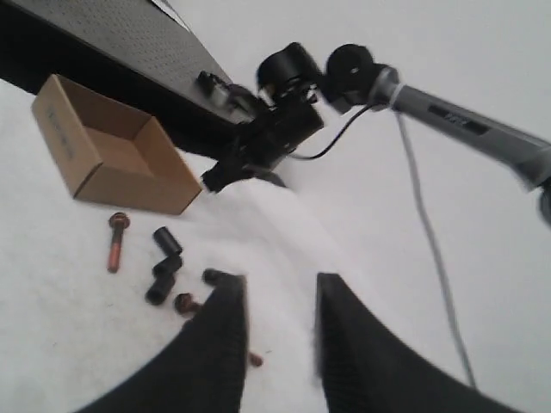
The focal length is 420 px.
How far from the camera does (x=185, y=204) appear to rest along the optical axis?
52.7 centimetres

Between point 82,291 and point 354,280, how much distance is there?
55.7 centimetres

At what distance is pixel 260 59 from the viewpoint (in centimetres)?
108.5

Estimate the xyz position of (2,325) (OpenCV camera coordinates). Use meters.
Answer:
(-0.174, 0.087, 0.272)

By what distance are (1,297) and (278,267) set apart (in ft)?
1.284

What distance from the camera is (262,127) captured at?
55.9cm

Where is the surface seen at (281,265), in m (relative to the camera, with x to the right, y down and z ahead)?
(0.007, 0.117, 0.640)

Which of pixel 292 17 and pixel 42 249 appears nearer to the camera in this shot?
pixel 42 249

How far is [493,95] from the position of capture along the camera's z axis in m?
0.751

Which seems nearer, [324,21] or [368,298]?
[368,298]

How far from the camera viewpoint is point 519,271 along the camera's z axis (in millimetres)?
695

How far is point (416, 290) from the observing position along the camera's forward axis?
78.4cm

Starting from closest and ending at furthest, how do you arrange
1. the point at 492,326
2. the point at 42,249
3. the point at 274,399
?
the point at 42,249 → the point at 274,399 → the point at 492,326

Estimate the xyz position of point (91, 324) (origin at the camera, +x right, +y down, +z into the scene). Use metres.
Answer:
(-0.138, 0.102, 0.321)

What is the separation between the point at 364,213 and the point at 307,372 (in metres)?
0.453

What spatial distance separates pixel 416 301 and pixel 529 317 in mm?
178

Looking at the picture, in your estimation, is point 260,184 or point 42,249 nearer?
point 42,249

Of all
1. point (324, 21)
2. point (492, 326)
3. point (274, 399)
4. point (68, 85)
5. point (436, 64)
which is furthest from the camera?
point (324, 21)

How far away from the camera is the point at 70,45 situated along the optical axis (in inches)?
23.01

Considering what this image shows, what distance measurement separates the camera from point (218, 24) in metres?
1.198

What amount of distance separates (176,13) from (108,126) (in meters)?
0.875

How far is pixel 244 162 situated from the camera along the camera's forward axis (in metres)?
0.572

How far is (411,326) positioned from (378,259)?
134mm
